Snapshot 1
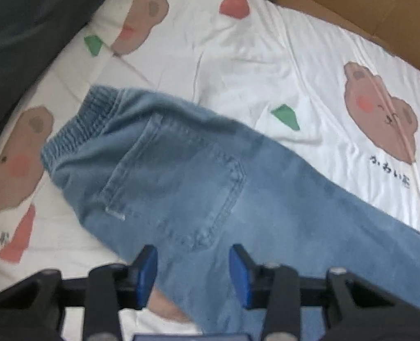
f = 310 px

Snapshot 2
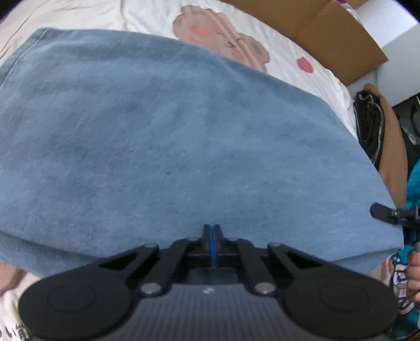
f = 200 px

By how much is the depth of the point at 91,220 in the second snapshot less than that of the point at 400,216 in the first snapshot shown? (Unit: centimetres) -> 29.8 cm
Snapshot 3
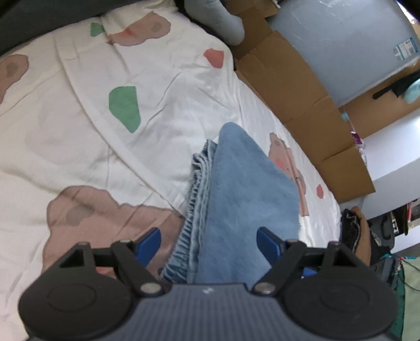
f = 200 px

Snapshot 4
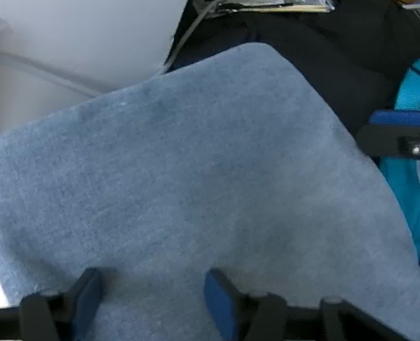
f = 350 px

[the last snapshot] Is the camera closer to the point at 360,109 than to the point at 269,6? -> yes
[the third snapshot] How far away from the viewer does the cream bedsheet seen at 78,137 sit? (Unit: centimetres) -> 18.5 cm
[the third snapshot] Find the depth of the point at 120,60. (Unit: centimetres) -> 25.1 cm
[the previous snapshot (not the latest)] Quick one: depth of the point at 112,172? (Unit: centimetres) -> 20.3 cm
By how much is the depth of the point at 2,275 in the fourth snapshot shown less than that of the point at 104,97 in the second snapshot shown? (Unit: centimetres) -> 2.7 cm
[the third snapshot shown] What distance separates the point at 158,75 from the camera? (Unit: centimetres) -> 28.9 cm
